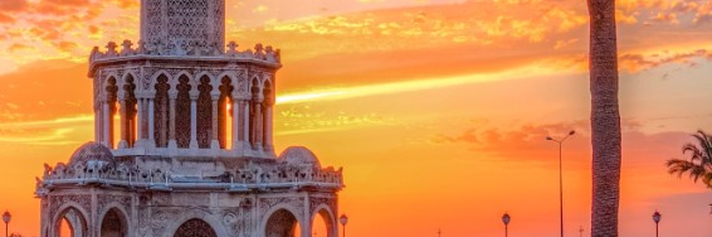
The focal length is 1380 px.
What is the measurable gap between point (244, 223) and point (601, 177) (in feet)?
28.5

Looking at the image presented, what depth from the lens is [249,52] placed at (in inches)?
1416

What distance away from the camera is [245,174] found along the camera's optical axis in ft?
114

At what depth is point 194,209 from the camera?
3453 centimetres

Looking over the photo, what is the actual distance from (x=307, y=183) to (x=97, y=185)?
516 centimetres

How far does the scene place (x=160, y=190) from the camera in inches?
1346

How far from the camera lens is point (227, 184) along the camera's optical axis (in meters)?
34.4

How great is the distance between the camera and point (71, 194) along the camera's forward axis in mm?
33086

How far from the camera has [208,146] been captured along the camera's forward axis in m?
35.9

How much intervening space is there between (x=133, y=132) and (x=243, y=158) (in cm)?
314

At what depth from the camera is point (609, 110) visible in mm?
33587

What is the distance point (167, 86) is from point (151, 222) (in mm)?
3679

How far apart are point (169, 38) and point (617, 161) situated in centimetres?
1151

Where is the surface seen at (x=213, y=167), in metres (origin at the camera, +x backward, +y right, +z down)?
(-35.40, -3.67, 1.25)

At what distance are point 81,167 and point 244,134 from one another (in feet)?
16.0

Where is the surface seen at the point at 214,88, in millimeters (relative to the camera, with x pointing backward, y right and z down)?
(-35574, -3651, -765)

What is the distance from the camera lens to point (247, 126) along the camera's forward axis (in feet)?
118

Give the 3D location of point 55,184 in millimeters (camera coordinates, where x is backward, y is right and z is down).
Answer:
(-33196, -7311, 1616)
